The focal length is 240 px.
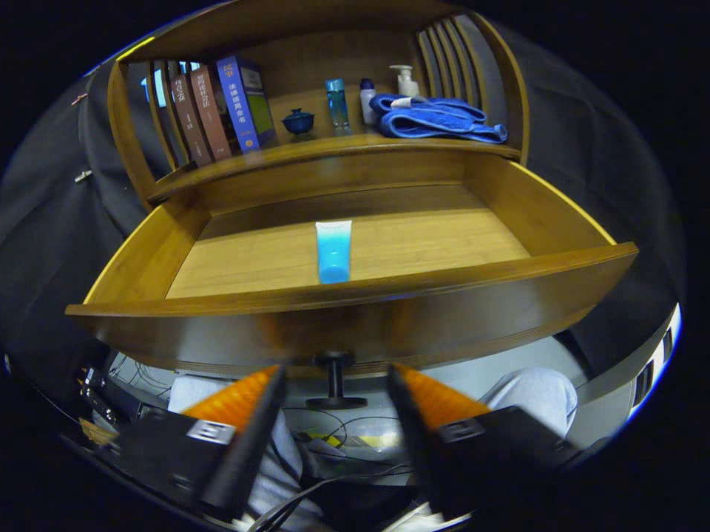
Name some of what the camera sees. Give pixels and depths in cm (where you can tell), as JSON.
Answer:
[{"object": "small blue lidded cup", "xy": [298, 121], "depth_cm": 39.0}, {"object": "countertop", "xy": [333, 151], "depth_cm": 24.5}, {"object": "pump bottle", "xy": [404, 80]}, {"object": "folded blue towel", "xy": [440, 118], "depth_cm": 24.4}, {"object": "dark round knob", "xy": [336, 380]}, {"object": "wooden drawer", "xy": [526, 214], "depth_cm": 23.1}]

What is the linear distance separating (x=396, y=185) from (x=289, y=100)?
382 millimetres

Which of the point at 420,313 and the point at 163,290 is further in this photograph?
the point at 163,290

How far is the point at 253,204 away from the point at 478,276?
15.09 inches

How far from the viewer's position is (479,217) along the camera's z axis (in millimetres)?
302

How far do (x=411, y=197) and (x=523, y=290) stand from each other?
0.284 m

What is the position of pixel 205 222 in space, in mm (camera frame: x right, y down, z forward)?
(-256, -91, 356)

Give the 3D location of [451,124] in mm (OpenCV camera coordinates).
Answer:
(129, -212, 245)

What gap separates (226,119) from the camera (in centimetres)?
33.0

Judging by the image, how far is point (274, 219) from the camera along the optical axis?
1.115ft

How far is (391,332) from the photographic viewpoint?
117 millimetres

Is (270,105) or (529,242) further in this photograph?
(270,105)

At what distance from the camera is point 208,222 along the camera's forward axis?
36.5cm

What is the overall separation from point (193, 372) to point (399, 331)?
16.7 centimetres

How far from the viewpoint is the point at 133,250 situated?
18.6cm

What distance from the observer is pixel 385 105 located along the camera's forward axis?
0.263 m

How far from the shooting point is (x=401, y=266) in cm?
24.3
